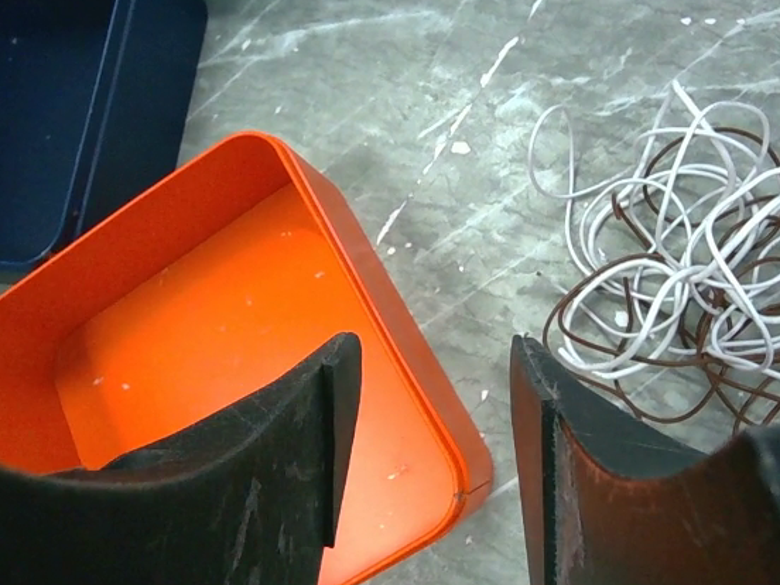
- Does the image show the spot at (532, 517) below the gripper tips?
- Yes.
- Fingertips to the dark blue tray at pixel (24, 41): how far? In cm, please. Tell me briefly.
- Something like 39.1 centimetres.
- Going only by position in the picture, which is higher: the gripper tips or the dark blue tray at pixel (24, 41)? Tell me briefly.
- The dark blue tray at pixel (24, 41) is higher in the picture.
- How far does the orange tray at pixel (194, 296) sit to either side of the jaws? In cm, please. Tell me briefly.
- About 13.0 centimetres left.
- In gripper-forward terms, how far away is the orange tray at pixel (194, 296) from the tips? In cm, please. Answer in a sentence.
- It's 11.2 centimetres.
